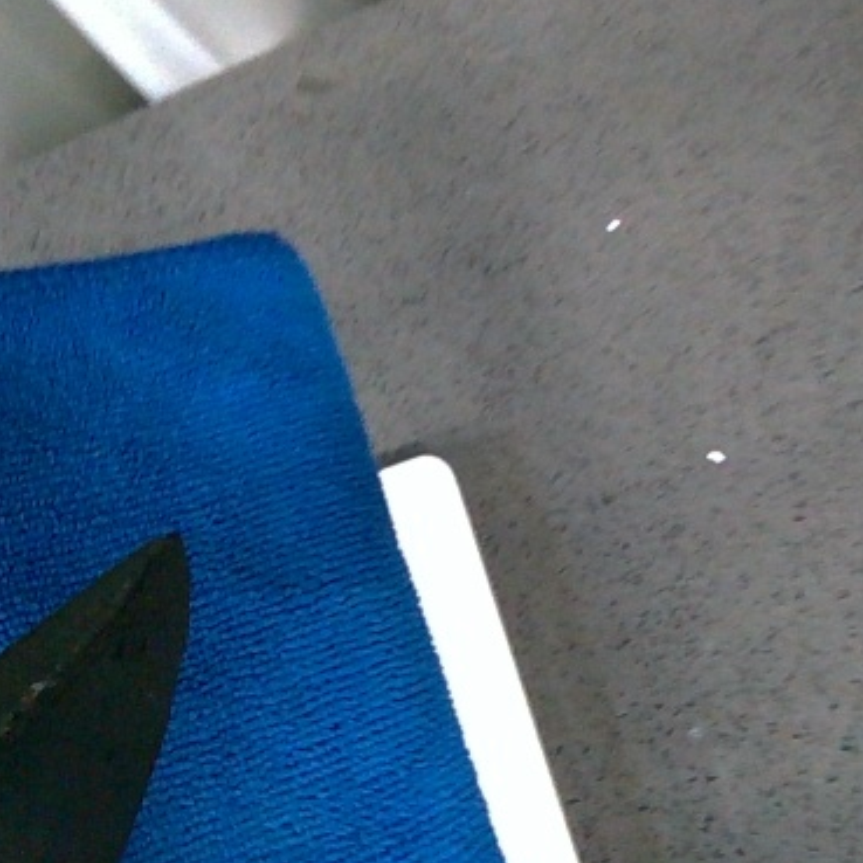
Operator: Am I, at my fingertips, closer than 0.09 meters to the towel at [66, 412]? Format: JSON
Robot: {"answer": false}
